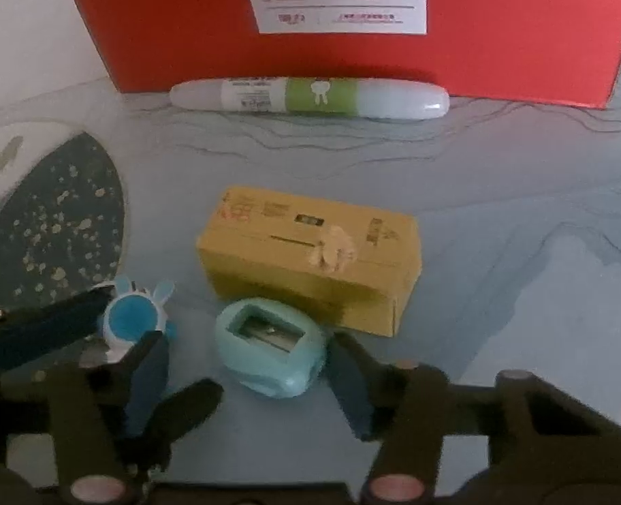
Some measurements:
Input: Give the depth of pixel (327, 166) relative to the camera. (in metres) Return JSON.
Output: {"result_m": 0.217}
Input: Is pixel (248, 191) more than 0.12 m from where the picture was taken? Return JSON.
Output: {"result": true}
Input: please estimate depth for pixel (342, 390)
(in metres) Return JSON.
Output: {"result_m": 0.129}
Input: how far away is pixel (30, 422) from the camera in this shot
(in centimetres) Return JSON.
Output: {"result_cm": 8.7}
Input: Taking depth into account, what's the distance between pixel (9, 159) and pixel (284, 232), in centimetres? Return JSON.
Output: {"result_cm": 19.8}
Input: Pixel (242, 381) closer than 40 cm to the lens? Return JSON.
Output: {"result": true}
